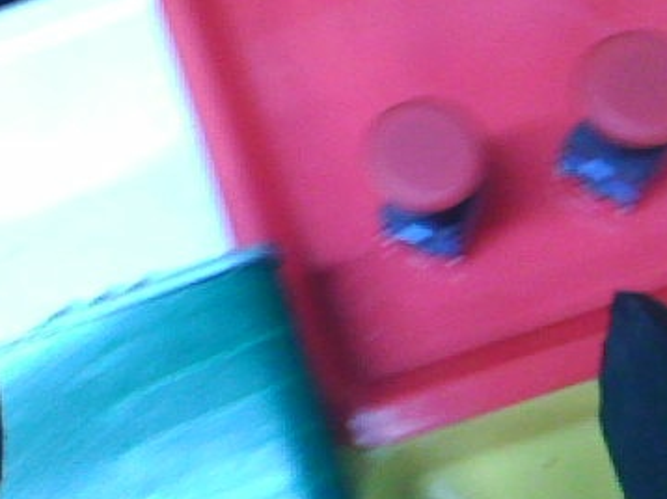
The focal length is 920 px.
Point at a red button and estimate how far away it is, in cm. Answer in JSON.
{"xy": [427, 161], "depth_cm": 28.3}
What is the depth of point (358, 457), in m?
0.30
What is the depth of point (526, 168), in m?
0.35
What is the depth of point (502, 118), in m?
0.36
